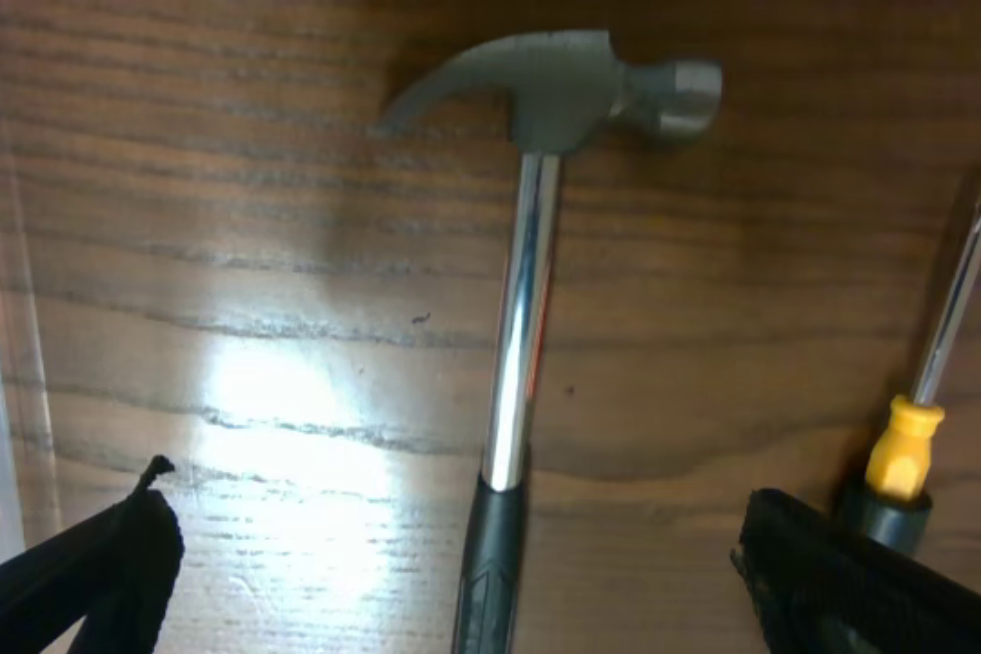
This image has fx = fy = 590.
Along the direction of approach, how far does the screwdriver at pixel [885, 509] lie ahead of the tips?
4.1 centimetres
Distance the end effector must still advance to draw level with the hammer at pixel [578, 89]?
4.7 centimetres
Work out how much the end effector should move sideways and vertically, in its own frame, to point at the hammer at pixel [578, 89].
right by 2.3 centimetres; up by 6.5 centimetres
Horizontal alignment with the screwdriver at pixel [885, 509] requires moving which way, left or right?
right
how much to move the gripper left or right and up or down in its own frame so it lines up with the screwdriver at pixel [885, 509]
right by 10.6 centimetres; down by 3.0 centimetres
